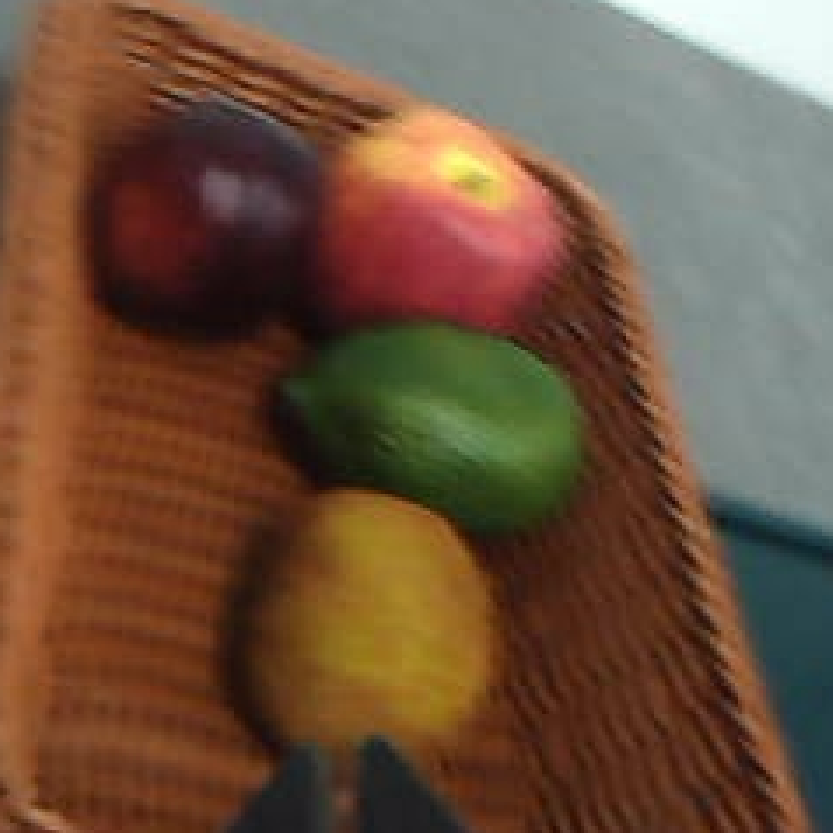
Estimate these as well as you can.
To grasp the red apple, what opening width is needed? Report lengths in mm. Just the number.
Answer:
71
